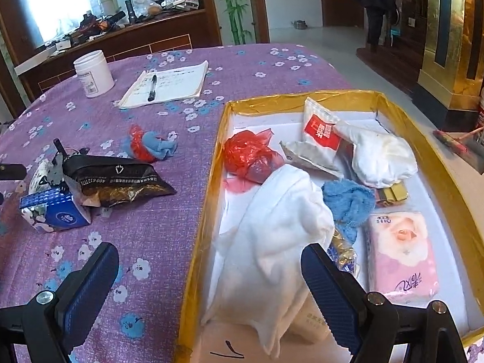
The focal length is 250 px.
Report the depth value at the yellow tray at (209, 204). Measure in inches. 8.5
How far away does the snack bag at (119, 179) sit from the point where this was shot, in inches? 9.8
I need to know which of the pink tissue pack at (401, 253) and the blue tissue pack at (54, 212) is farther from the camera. blue tissue pack
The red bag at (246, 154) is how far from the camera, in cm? 25.5
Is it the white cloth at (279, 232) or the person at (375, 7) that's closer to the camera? white cloth
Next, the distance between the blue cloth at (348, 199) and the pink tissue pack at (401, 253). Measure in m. 0.062
